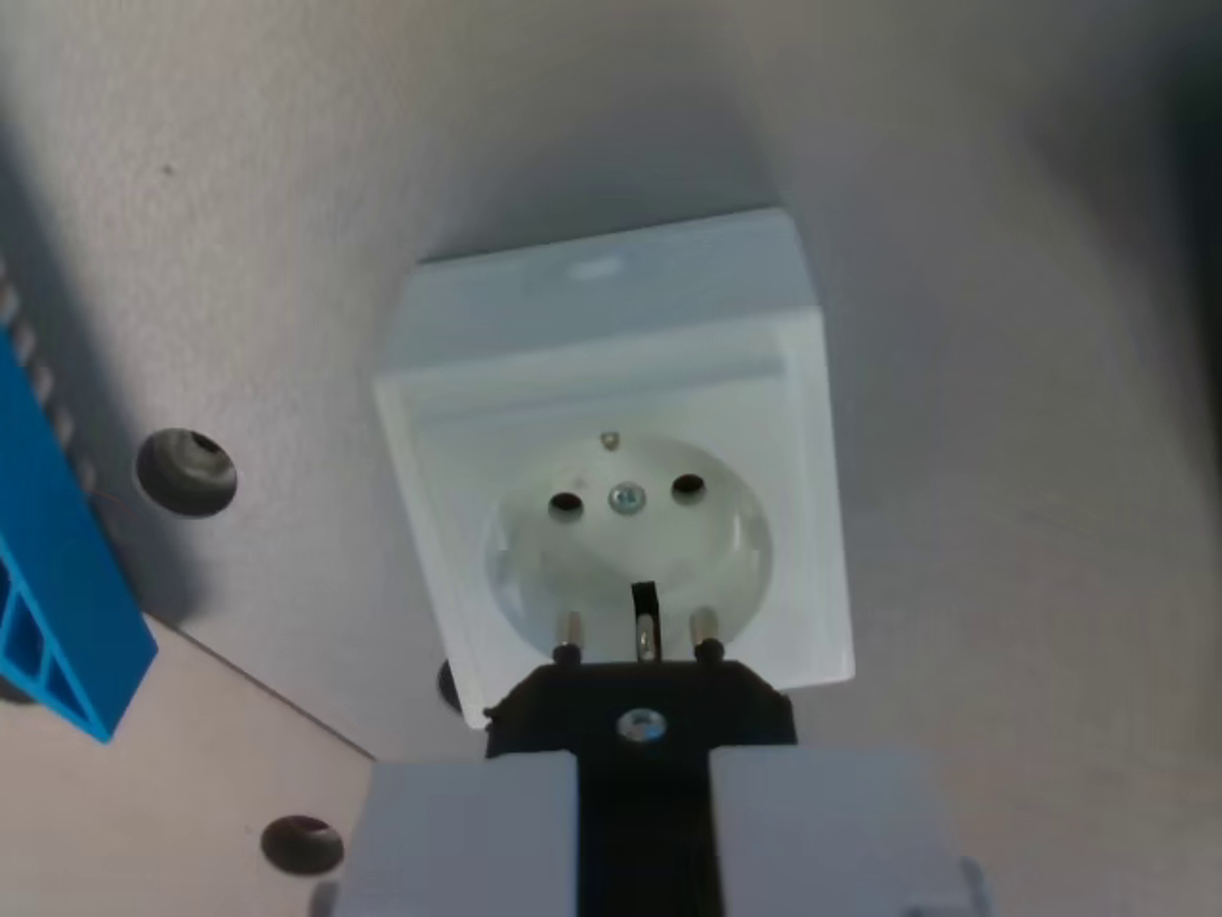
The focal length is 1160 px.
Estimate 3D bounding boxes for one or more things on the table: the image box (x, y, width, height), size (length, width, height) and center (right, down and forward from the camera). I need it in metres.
- white power socket: [374, 210, 479, 518]; [0.057, 0.056, 0.052]; [0.002, -0.001, 0.179] m

